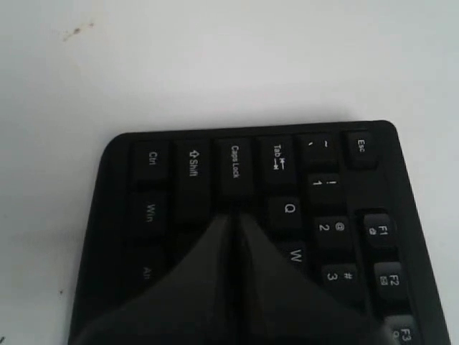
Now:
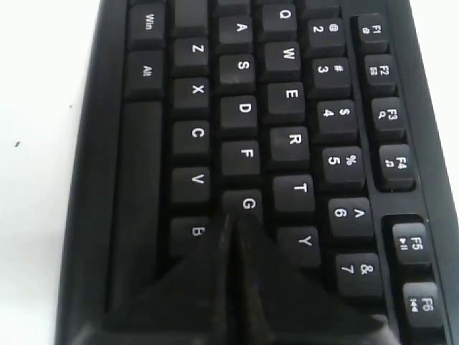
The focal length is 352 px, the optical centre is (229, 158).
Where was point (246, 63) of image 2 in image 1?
hidden
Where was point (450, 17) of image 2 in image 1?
[448, 193]
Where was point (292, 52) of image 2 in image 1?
[299, 253]
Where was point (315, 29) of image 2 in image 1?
[320, 227]
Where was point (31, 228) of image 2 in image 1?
out of view
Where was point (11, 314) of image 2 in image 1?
out of view
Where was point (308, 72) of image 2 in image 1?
[315, 277]
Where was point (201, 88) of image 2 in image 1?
hidden
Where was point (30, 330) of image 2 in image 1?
out of view
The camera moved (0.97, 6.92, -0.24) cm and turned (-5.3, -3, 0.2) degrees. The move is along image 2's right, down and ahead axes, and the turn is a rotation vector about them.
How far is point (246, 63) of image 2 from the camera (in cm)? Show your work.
In image 1: hidden, so can't triangulate
Depth by eye: about 14.7 cm
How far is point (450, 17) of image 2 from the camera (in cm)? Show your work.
In image 1: (448, 193)
Lens distortion: small
Without the rotation = (448, 193) rotated by (5.3, 3, -0.2) degrees = (473, 160)
Shift in y = 160 - 17 = 143 px
Pixels from centre = 160 - 158 = 2 px
Depth = (focal length * move down - pixels from centre * move ahead) / shift = (352 * 6.92 - 2 * (-0.24)) / 143 = (2435.84 - (-0.48)) / 143 = 2436.32 / 143 = 17.0 cm
